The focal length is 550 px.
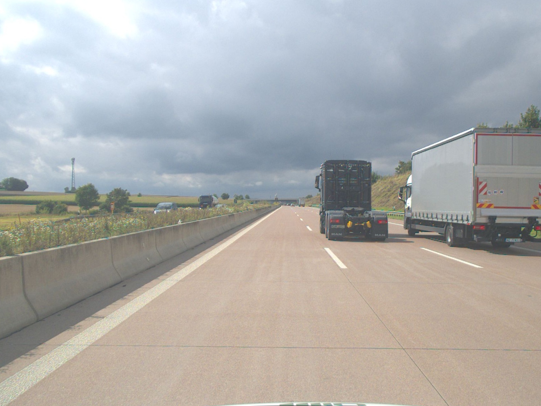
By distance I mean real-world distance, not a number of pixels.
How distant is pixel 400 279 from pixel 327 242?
10.6m

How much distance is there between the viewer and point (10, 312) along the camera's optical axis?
6480 mm

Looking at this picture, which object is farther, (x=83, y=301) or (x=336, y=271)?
(x=336, y=271)

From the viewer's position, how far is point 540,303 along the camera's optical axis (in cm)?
855

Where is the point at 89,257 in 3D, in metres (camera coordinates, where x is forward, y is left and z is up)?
(9.34, 3.04, -0.87)

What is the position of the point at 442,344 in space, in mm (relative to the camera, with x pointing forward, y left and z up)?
(6028, -1917, -1506)

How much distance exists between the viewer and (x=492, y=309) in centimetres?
793

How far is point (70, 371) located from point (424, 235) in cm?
2348

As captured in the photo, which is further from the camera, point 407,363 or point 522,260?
point 522,260

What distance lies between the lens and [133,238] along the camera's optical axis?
39.4 feet

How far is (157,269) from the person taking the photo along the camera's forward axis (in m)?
12.7

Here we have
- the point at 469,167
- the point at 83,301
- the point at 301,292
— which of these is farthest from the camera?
the point at 469,167

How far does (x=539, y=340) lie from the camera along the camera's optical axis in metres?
6.19

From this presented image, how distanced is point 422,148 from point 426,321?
18110 millimetres

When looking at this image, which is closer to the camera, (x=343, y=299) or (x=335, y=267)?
(x=343, y=299)

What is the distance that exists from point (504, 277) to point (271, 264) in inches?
217

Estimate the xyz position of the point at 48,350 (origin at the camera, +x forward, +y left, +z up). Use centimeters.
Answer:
(576, 229, -146)

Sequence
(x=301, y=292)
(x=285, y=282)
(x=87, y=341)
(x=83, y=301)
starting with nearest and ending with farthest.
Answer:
(x=87, y=341) → (x=83, y=301) → (x=301, y=292) → (x=285, y=282)

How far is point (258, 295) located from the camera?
29.9 feet

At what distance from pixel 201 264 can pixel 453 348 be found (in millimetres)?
8652

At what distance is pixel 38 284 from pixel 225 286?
358cm

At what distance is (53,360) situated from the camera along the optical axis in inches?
212

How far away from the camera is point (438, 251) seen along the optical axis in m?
17.7
